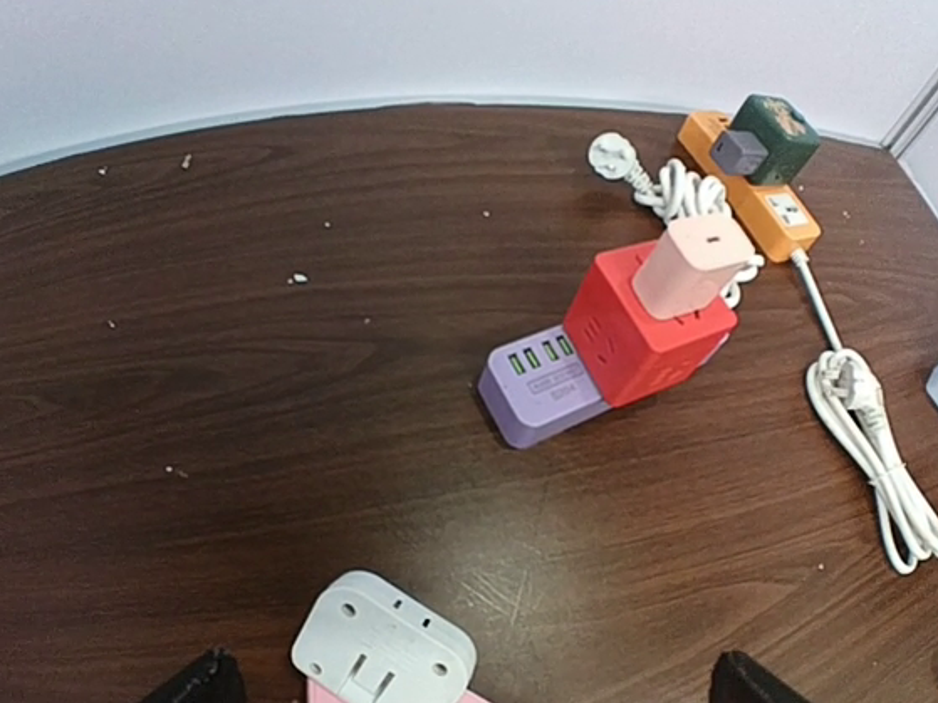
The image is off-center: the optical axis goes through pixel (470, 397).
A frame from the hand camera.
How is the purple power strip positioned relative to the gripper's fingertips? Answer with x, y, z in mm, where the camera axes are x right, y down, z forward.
[33, -58, 203]
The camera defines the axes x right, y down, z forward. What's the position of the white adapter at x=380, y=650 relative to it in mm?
[-34, 94, 195]
